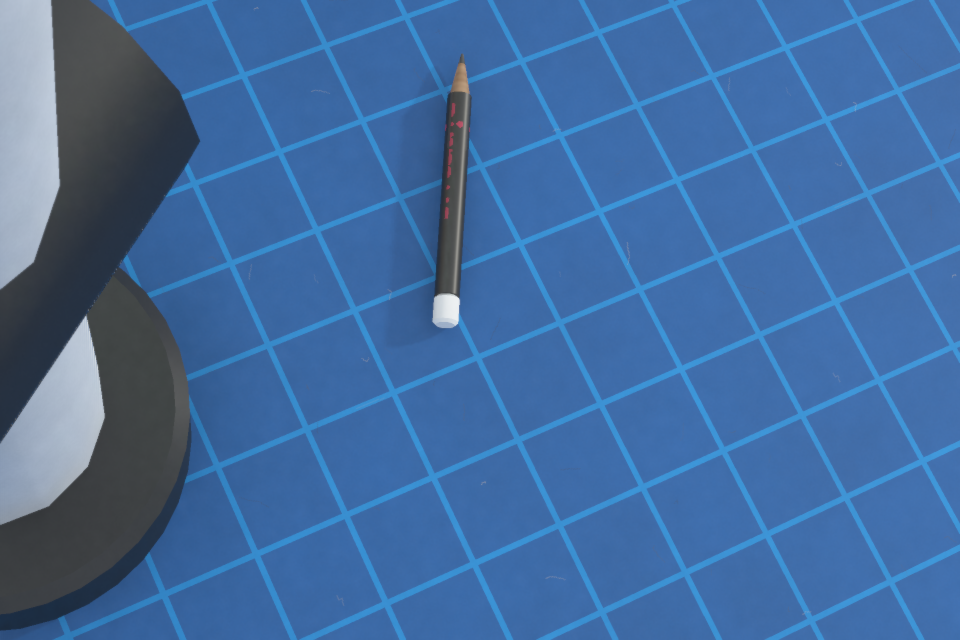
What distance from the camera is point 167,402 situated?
49.9 cm

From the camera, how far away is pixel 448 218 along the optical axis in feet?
1.831

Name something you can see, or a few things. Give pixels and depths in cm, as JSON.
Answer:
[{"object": "pen", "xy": [452, 201], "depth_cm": 56.0}]

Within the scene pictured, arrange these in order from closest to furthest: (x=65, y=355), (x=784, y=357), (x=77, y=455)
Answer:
(x=65, y=355)
(x=77, y=455)
(x=784, y=357)

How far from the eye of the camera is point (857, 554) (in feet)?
1.802

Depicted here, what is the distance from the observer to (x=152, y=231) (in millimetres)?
551

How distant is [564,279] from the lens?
0.565m

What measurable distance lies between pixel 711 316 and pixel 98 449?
0.200m

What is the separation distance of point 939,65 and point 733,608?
0.207m

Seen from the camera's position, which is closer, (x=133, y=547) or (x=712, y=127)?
(x=133, y=547)

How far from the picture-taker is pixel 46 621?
50.5cm

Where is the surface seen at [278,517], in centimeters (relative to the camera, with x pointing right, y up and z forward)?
(-6.0, -5.9, 52.8)

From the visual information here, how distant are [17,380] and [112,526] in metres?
0.151

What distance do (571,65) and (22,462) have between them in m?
0.243

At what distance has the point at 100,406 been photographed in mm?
481

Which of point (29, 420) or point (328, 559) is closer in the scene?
point (29, 420)

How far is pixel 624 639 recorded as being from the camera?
0.531 m

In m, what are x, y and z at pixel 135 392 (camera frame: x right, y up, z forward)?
(-0.097, -0.020, 0.498)
